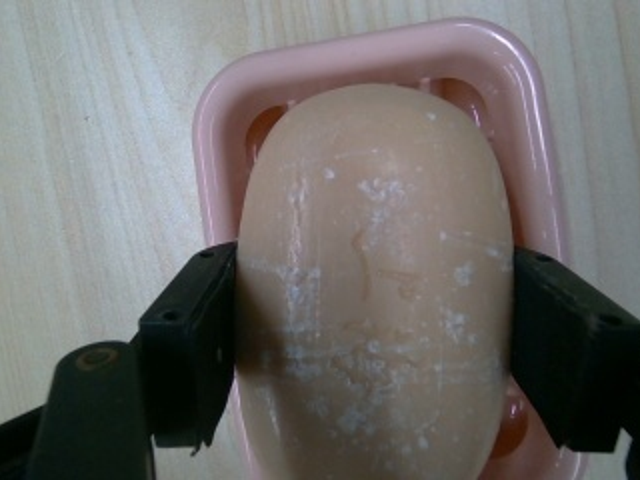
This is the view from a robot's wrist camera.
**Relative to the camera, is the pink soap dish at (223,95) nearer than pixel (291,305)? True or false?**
false

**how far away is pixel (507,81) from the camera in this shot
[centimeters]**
9.9 cm

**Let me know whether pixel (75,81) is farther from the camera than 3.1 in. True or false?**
true

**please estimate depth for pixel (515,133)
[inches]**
3.9 in

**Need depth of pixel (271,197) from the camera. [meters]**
0.077 m

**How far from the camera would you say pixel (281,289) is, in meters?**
0.075 m

